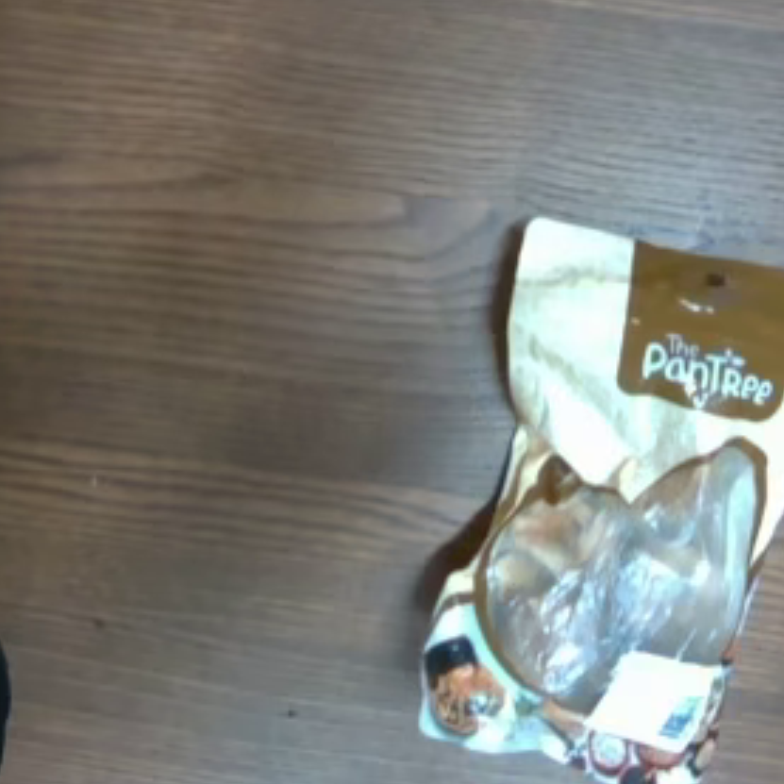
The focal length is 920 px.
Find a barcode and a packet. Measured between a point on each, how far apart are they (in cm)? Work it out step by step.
Barcode: pixel (672, 731), depth: about 37.2 cm
Packet: pixel (692, 358), depth: about 35.3 cm
Gap in the image plane: about 15.2 cm
Depth gap = 37.2 - 35.3 = 1.9 cm
Total distance = sqrt(gap in the image plane^2 + depth gap^2) = sqrt(15.2^2 + 1.9^2) = 15.3 cm
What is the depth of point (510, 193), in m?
0.394
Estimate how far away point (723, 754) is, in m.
0.402
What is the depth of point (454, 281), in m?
0.394
